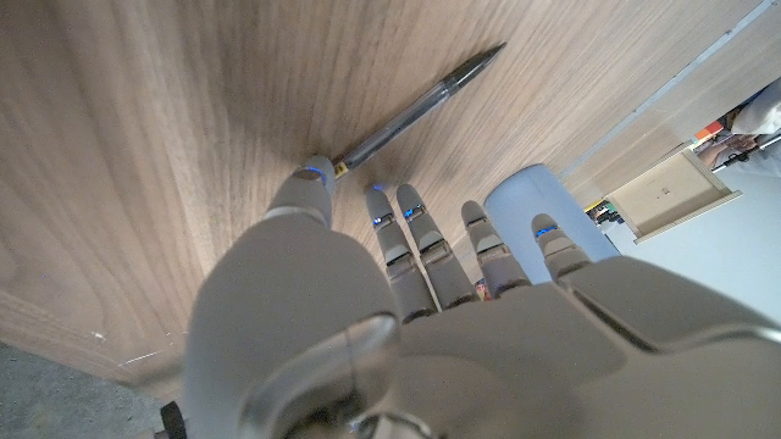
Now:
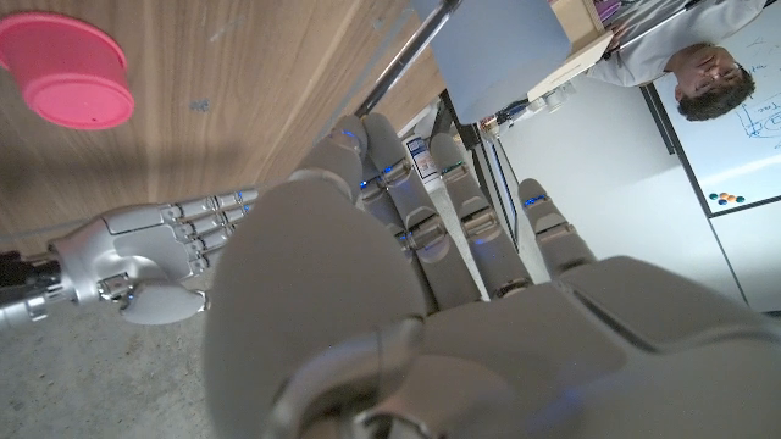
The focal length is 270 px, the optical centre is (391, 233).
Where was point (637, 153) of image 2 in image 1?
out of view
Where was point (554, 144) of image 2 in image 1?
[686, 239]
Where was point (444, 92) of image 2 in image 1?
hidden
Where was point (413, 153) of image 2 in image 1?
hidden
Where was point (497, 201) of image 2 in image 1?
hidden
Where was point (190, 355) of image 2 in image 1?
out of view
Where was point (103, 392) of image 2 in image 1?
out of view
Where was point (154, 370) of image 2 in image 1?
out of view
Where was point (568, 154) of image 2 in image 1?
[711, 250]
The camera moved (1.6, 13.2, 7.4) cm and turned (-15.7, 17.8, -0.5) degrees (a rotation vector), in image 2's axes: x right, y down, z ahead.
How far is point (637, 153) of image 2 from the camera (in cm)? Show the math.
Same point in image 1: out of view, so can't triangulate
Depth: about 169.3 cm
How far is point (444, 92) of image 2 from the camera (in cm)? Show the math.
Same point in image 1: hidden, so can't triangulate
Depth: about 63.1 cm
